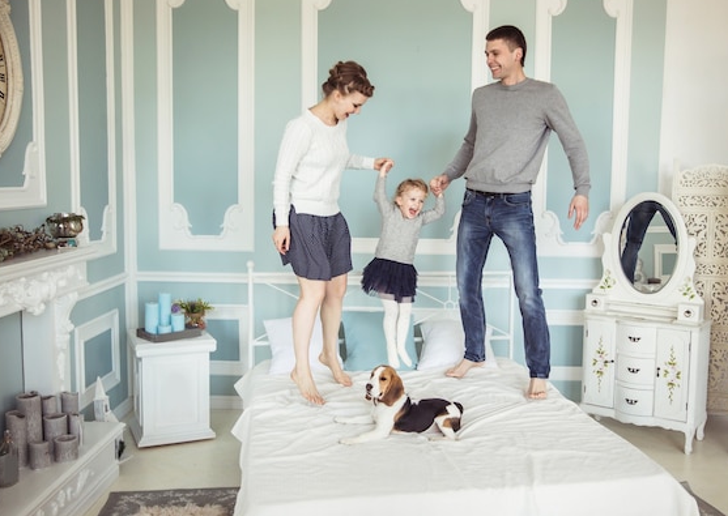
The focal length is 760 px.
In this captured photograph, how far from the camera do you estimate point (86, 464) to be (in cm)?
331

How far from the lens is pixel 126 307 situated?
4.70 meters

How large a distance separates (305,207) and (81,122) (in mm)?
1435

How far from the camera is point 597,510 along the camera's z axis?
2.47 metres

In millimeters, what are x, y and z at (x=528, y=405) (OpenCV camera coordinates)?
(712, 638, 3263)

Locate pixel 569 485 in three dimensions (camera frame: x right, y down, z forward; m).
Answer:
(0.67, 0.74, 2.47)

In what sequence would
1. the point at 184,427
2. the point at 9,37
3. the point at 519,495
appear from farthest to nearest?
the point at 184,427, the point at 9,37, the point at 519,495

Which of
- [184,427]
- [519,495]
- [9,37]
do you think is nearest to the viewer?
[519,495]

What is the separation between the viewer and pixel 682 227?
4.29 m

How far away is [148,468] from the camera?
3782 millimetres

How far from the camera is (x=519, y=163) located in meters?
3.57

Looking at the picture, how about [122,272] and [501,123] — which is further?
[122,272]

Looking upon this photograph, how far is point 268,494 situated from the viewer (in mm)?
2367

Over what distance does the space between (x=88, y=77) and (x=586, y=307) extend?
3.12 m

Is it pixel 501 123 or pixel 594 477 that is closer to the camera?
pixel 594 477

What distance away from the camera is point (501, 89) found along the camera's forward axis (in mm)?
3659

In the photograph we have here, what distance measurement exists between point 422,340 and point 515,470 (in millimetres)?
1829

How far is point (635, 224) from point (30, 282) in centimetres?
331

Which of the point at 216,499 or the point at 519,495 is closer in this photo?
the point at 519,495

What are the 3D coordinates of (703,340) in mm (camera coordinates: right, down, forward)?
(1891, 458, 4175)

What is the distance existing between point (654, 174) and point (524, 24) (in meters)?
1.24

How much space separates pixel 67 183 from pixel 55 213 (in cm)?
22

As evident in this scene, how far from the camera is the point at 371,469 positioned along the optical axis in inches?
100
